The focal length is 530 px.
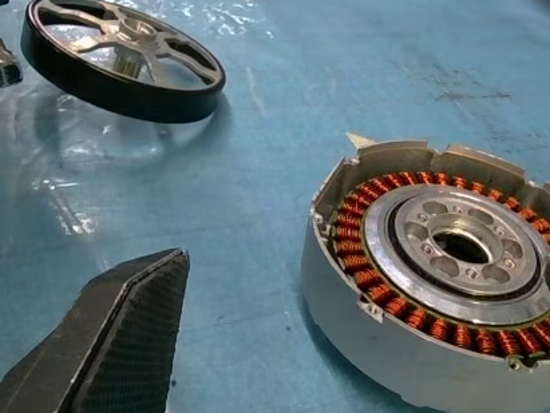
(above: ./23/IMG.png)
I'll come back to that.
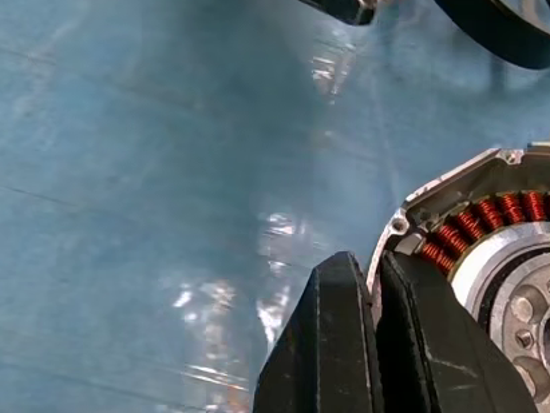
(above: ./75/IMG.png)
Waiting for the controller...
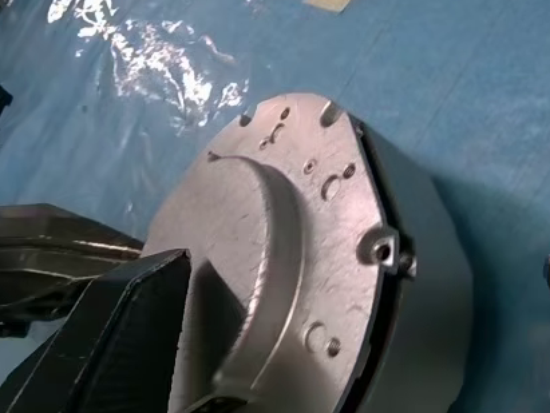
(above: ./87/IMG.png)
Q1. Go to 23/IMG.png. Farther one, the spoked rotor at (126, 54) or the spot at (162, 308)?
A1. The spoked rotor at (126, 54)

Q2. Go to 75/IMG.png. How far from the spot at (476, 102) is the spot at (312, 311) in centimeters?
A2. 13.5 cm

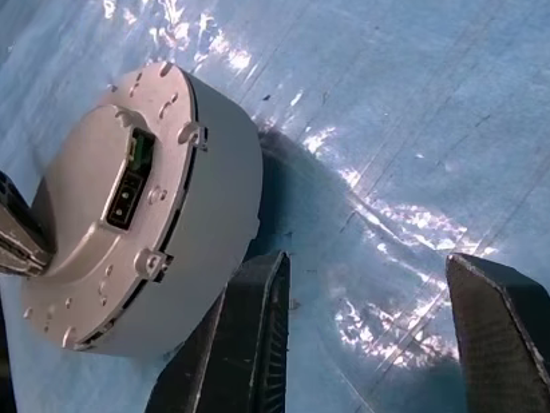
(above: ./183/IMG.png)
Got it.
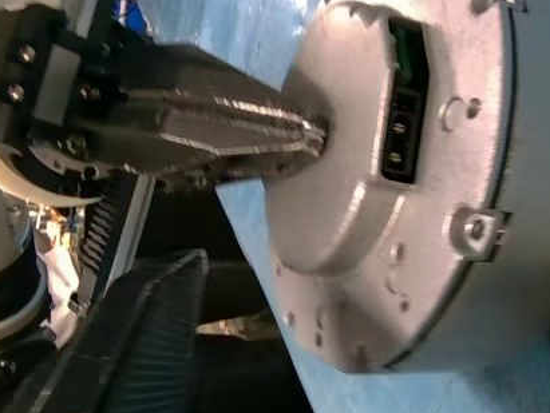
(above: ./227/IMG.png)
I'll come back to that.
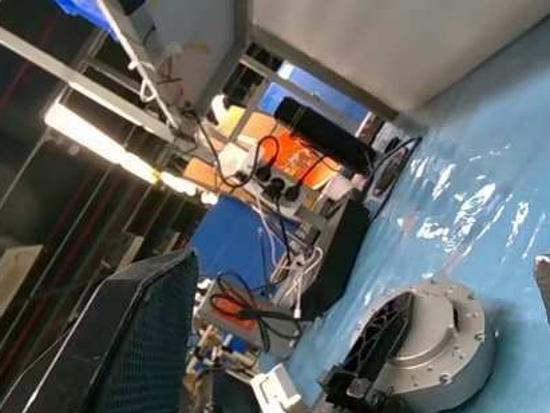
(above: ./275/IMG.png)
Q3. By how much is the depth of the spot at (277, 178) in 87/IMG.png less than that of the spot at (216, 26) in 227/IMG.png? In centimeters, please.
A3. 31.3 cm

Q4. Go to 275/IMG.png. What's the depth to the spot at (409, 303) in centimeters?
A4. 35.3 cm

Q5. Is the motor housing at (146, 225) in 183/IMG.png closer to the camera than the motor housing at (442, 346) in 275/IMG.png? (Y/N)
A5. Y

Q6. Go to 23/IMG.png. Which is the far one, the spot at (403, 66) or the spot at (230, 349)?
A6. The spot at (403, 66)

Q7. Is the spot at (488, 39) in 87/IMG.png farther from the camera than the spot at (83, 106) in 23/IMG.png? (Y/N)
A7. N

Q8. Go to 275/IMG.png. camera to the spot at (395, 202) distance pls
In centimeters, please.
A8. 81.4 cm

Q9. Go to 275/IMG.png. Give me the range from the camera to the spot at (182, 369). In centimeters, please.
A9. 9.3 cm

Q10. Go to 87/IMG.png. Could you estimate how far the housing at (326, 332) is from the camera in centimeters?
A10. 8.4 cm

